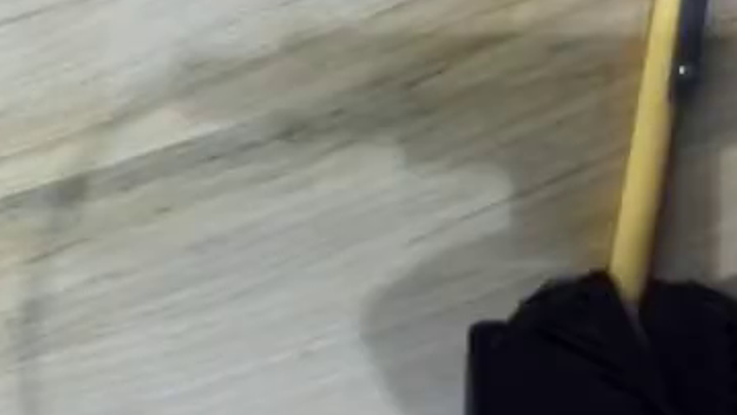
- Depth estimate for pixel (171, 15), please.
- Estimated at 8.6 in.
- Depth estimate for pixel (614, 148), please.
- Estimated at 8.0 in.
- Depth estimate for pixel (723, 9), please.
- Estimated at 7.8 in.
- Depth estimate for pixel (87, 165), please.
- Estimated at 8.8 in.
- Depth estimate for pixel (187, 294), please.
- Estimated at 8.7 in.
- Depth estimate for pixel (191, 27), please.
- Estimated at 8.6 in.
